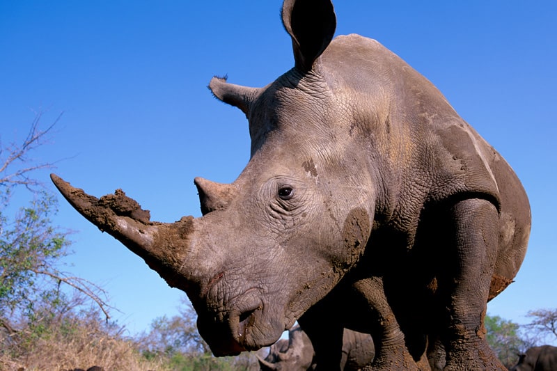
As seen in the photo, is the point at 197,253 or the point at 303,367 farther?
the point at 303,367

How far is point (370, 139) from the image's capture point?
4.28m

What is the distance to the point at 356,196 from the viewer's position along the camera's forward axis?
4004mm

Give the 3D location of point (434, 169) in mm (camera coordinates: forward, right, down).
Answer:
(4445, 1078, -110)

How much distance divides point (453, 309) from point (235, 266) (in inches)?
63.7

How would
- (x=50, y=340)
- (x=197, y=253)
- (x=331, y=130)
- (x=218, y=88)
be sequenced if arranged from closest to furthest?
1. (x=197, y=253)
2. (x=331, y=130)
3. (x=218, y=88)
4. (x=50, y=340)

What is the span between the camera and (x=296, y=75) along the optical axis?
4242 mm

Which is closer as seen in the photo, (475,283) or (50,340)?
(475,283)

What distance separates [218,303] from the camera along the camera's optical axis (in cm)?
340

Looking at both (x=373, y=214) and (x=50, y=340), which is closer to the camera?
(x=373, y=214)

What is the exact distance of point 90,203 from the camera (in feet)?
10.5

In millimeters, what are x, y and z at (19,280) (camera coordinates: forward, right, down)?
(10555, -4235, 1551)

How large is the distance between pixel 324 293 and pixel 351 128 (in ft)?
3.57

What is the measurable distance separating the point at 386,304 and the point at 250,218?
1716 millimetres

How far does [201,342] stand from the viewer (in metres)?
26.2

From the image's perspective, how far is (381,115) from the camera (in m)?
4.38

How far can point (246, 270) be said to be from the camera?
3.48 metres

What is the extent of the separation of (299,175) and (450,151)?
124 cm

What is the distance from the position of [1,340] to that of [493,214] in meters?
7.54

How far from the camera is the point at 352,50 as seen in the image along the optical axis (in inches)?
189

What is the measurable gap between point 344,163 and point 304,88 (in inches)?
22.1

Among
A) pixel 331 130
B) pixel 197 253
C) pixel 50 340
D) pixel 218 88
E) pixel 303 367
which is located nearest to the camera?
pixel 197 253

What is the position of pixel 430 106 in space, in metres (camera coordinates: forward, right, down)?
(4.68, 1.11, -0.57)
